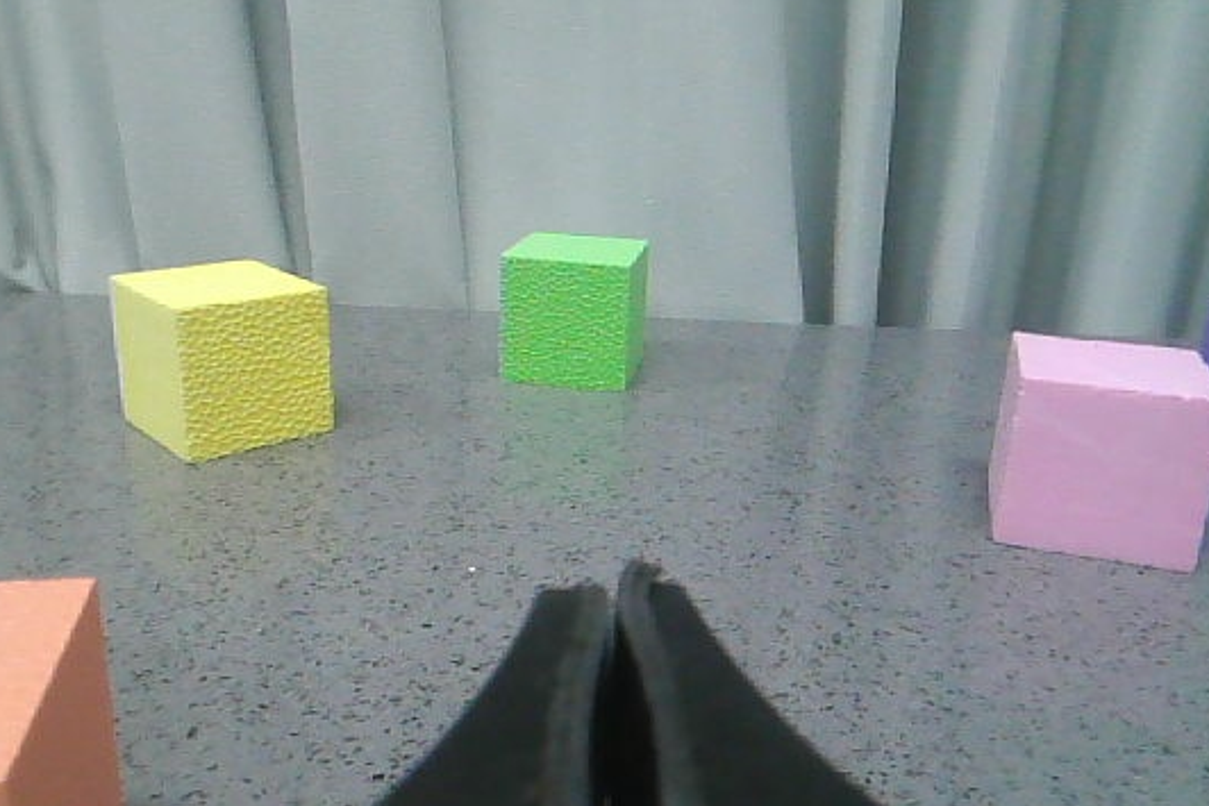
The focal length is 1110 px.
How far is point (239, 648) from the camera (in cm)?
29.9
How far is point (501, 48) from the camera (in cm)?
61.0
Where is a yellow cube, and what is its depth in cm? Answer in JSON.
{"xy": [221, 341], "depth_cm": 40.9}
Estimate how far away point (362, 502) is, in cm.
38.8
